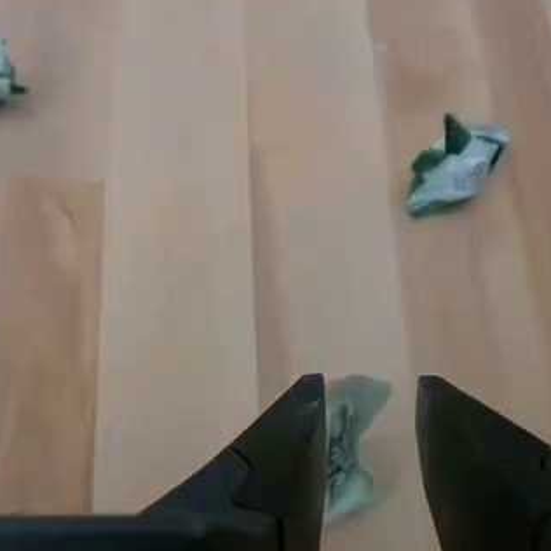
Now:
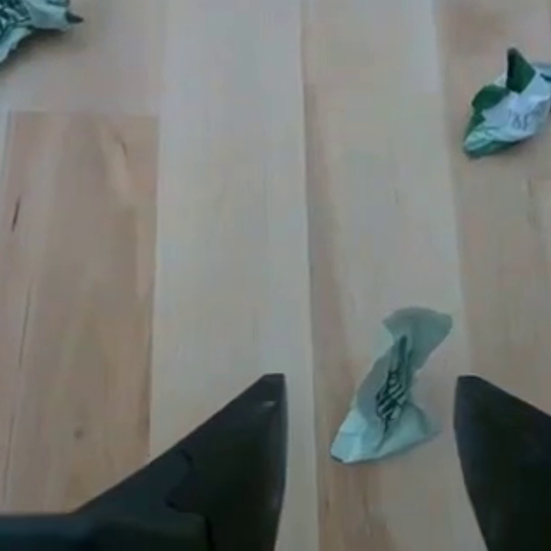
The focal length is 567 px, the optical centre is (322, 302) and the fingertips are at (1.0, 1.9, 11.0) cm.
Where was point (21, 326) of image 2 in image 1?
out of view
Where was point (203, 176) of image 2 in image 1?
[148, 243]
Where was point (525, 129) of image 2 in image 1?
[465, 190]
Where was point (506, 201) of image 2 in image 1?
[449, 258]
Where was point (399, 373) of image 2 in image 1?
[342, 439]
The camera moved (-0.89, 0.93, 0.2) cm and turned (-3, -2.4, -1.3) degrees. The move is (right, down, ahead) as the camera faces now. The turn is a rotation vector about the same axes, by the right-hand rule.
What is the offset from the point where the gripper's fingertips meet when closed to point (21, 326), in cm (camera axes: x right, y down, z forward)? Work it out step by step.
Match in image 1: out of view, so can't triangulate
Estimated depth ≈ 14.9 cm
Right of the camera = (x - centre x) * depth / focal length = (21 - 322) * 14.9 / 567 = -7.9 cm
Down from the camera = (y - centre y) * depth / focal length = (326 - 302) * 14.9 / 567 = 0.6 cm
Offset = (right, down, depth) - fingertips = (-7.9, 0.6, 14.9) - (1.0, 1.9, 11.0) = (-8.9, -1.3, 3.9) cm
Between the fingers? no
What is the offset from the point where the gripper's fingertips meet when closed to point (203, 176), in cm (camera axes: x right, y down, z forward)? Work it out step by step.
Match in image 1: (148, 243)
Lens distortion: small
Corrected for the turn = (148, 243) rotated by (3, 2.4, 1.3) degrees = (174, 210)
Disparity in y = 210 - 176 = 34 px
Pixels from centre = 210 - 302 = -92 px
Depth = (focal length * move down - pixels from centre * move ahead) / disparity = (567 * 0.93 - (-92) * 0.2) / 34 = (527.31 - (-18.4)) / 34 = 545.71 / 34 = 16.1 cm
Right of the camera = (x - centre x) * depth / focal length = (203 - 322) * 16.1 / 567 = -3.4 cm
Down from the camera = (y - centre y) * depth / focal length = (176 - 302) * 16.1 / 567 = -3.6 cm
Offset = (right, down, depth) - fingertips = (-3.4, -3.6, 16.1) - (1.0, 1.9, 11.0) = (-4.4, -5.5, 5.1) cm
Between the fingers? no
